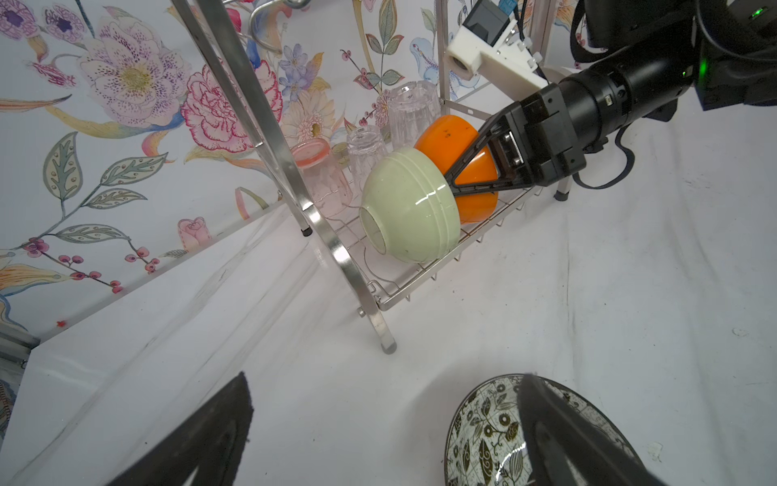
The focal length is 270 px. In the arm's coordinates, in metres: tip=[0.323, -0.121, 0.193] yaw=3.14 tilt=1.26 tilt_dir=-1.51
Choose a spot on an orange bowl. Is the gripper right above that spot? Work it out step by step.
Orange bowl: at (446, 134)
Where the gripper would land: (427, 470)
Error right in the image ~ 0.060 m
Error up in the image ~ 0.222 m
Image right, in the arm's axes = (cos(yaw), sin(yaw)) = (cos(3.14), sin(3.14)) = (-1.000, 0.002)
Image up, in the arm's axes = (-sin(yaw), cos(yaw)) = (-0.002, -1.000)
Move = error right * image right + error up * image up = 0.060 * (-1.000, 0.002) + 0.222 * (-0.002, -1.000) = (-0.060, -0.222) m
New position = tip + move = (0.323, -0.121) + (-0.060, -0.222) = (0.263, -0.343) m
Distance to move = sqrt((-0.060)**2 + (-0.222)**2) = 0.230 m
Lined up (within 0.02 m)? 0.230 >= 0.02, so no
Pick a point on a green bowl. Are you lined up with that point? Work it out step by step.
Green bowl: at (411, 206)
Where the gripper would land: (427, 470)
Error right in the image ~ 0.017 m (as if seen from straight overhead; perspective puts the point's pixel left of the landing spot)
Error up in the image ~ 0.144 m
Image right, in the arm's axes = (cos(yaw), sin(yaw)) = (cos(3.14), sin(3.14)) = (-1.000, 0.002)
Image up, in the arm's axes = (-sin(yaw), cos(yaw)) = (-0.002, -1.000)
Move = error right * image right + error up * image up = 0.017 * (-1.000, 0.002) + 0.144 * (-0.002, -1.000) = (-0.017, -0.144) m
New position = tip + move = (0.323, -0.121) + (-0.017, -0.144) = (0.306, -0.265) m
Distance to move = sqrt((-0.017)**2 + (-0.144)**2) = 0.145 m
Lined up (within 0.02 m)? 0.145 >= 0.02, so no
